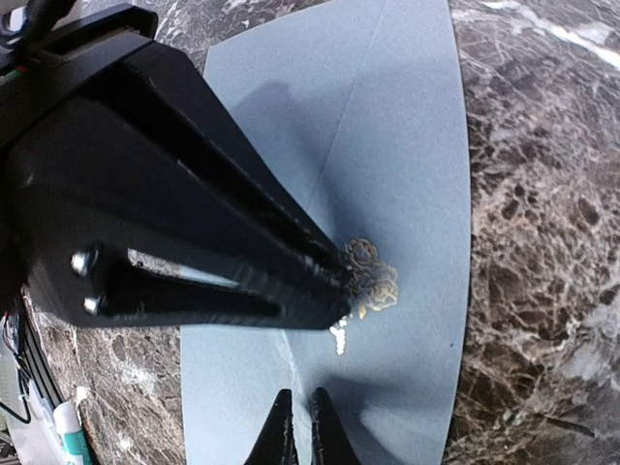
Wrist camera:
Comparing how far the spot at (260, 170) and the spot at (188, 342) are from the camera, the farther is the spot at (188, 342).
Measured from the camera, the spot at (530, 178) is 7.3 cm away.
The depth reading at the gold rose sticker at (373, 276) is 9.3 cm.
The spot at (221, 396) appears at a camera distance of 12.0 cm.
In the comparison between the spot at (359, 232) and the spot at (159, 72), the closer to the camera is the spot at (159, 72).
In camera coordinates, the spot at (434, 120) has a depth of 8.7 cm.
